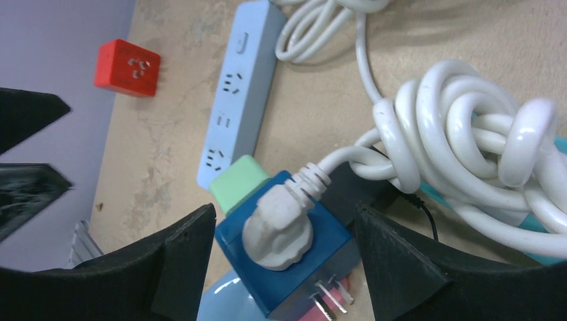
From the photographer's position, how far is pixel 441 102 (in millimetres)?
98

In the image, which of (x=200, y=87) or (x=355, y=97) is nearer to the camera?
(x=355, y=97)

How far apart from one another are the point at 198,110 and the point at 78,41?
0.293 meters

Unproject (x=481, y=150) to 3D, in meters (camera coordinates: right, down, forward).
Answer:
(0.065, -0.005, 0.097)

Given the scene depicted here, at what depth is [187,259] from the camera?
0.108 meters

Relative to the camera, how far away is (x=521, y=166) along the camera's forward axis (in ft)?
0.271

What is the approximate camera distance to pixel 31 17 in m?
0.413

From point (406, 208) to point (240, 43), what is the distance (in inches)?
7.48

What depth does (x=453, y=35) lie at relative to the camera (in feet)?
0.570

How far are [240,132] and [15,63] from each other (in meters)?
0.405

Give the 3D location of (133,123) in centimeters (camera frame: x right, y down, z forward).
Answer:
(-23.8, -6.3, 44.1)

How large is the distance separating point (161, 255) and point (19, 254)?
587 millimetres

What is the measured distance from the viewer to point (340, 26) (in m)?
0.195

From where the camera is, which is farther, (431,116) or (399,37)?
(399,37)

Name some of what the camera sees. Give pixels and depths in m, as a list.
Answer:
- white plug [277,231]: 0.125 m
- blue socket [321,267]: 0.143 m

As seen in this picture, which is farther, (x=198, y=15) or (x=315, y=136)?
(x=198, y=15)

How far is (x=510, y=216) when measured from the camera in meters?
0.105

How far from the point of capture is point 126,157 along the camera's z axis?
0.447 m
